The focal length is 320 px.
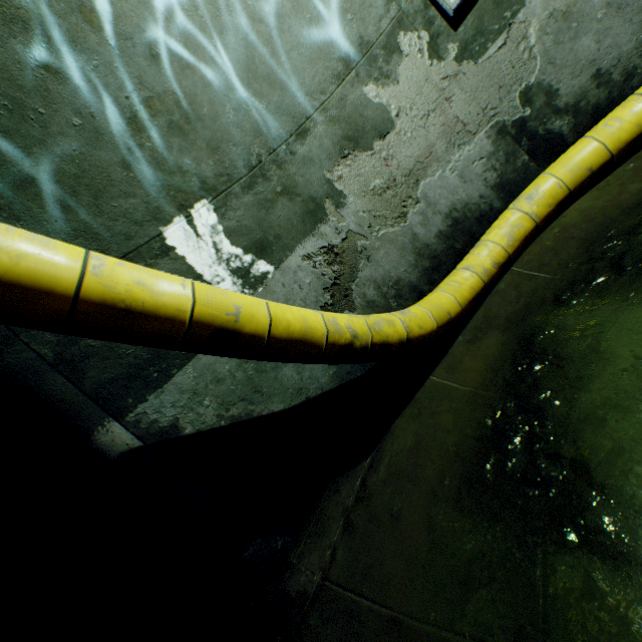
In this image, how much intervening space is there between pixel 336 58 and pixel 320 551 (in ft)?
15.6

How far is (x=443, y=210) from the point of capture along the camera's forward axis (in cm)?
395

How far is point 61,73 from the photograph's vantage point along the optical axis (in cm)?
229

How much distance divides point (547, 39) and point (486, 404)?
3.84 metres

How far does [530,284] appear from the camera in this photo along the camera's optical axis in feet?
11.1

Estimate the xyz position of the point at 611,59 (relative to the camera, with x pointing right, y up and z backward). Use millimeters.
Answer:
(2995, 2695, -3311)

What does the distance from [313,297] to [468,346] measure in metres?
1.71

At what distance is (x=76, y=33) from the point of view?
230 centimetres

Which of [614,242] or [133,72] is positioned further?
[614,242]

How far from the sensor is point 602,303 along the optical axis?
102 inches

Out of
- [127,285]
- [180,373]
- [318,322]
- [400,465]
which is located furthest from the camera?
[400,465]

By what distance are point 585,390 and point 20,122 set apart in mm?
4345

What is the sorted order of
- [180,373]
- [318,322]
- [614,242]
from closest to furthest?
[318,322] < [180,373] < [614,242]

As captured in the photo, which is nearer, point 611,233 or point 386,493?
point 386,493

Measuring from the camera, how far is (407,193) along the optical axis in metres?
3.89

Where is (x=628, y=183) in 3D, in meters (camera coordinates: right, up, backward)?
(3.11, 1.40, -3.25)

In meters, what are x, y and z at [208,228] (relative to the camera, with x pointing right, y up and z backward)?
(-1.10, 0.90, -3.12)

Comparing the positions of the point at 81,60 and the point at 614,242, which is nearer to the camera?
the point at 81,60

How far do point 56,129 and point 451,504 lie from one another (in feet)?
12.8

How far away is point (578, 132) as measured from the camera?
3.61 metres

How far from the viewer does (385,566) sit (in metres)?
2.18

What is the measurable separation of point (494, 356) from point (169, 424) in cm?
290

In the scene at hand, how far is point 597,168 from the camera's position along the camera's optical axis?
11.0 feet
